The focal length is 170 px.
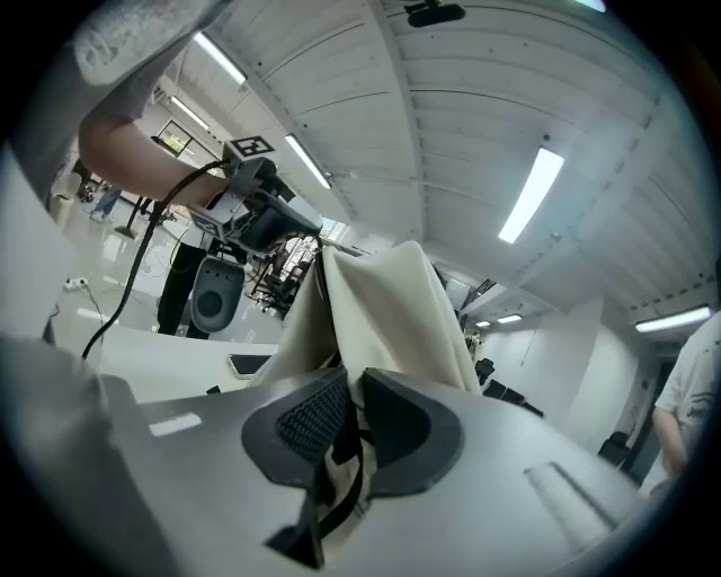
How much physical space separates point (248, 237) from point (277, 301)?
10.343 feet

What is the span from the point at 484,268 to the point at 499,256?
366 mm

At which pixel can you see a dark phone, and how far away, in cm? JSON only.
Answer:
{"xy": [249, 364], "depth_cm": 35.0}

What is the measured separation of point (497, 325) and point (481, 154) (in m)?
4.48

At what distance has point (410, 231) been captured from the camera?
342.9 centimetres

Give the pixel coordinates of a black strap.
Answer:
[353, 493]

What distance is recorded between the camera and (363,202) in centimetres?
337.8

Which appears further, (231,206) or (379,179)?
(379,179)

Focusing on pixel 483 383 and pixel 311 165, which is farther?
pixel 483 383

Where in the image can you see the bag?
[383, 304]

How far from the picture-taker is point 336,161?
100.26 inches

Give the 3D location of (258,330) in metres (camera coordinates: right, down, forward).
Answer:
(-1.334, 0.591, 2.021)

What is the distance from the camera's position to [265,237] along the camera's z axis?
22.5 centimetres

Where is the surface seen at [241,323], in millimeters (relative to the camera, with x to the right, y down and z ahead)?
(-1507, 485, 1897)

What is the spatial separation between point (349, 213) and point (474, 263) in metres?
2.97

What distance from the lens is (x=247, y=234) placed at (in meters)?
0.21

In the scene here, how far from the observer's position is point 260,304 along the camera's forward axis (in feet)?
9.16

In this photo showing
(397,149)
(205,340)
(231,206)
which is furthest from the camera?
(397,149)

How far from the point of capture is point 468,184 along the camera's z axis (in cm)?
166.9

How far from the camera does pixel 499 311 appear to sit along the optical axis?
3.74m
